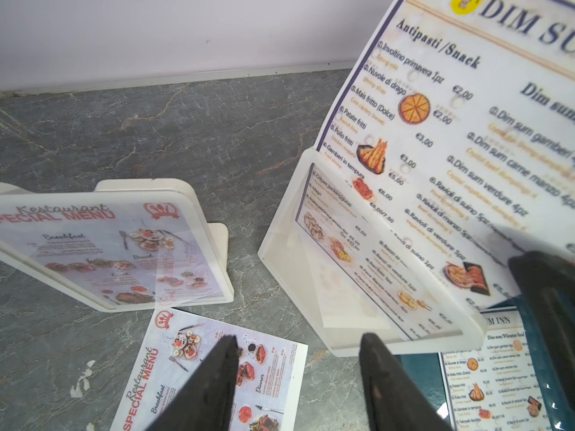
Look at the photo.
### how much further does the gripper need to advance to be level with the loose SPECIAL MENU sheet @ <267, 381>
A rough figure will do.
Estimated 0.12 m.

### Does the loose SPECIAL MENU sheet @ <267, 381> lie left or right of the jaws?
Confirmed: left.

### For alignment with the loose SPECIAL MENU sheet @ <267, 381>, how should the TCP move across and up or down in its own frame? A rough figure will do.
It's 0.03 m to the left and 0.23 m down.

